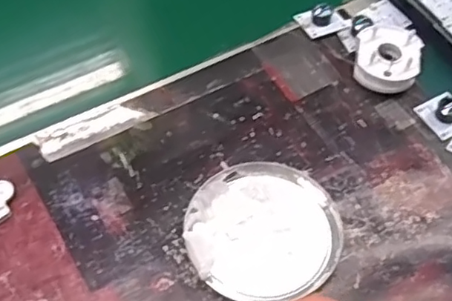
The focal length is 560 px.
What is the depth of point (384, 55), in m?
0.530
